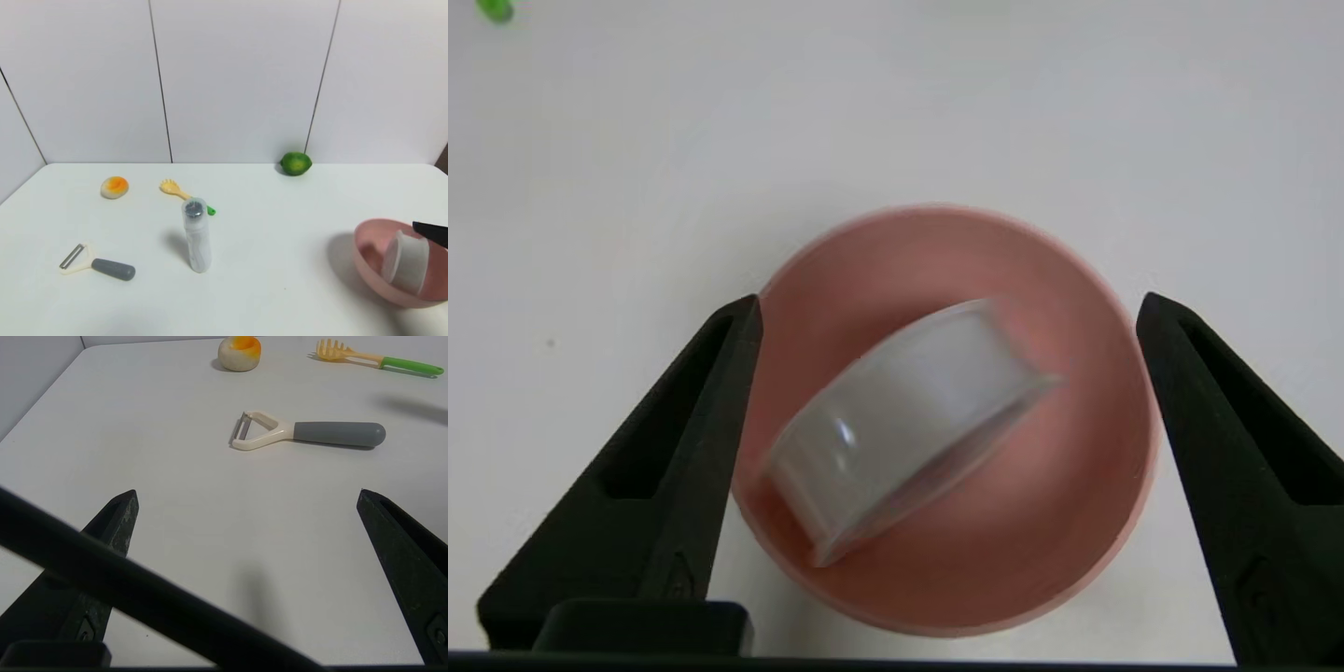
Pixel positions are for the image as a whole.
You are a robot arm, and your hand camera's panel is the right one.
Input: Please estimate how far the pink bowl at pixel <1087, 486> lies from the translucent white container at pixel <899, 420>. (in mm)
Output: The pink bowl at pixel <1087, 486> and the translucent white container at pixel <899, 420> are 98 mm apart.
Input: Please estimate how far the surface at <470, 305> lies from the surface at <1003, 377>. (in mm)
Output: The surface at <470, 305> and the surface at <1003, 377> are 272 mm apart.
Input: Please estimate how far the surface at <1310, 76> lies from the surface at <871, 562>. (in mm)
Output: The surface at <1310, 76> and the surface at <871, 562> are 375 mm apart.
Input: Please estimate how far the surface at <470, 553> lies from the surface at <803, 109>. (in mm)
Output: The surface at <470, 553> and the surface at <803, 109> are 274 mm apart.
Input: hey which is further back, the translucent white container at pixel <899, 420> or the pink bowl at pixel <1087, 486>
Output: Between the translucent white container at pixel <899, 420> and the pink bowl at pixel <1087, 486>, the one lying at greater depth is the pink bowl.
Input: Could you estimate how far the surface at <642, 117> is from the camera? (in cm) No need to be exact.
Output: Seen from the camera, the surface at <642, 117> lies at a depth of 34 cm.
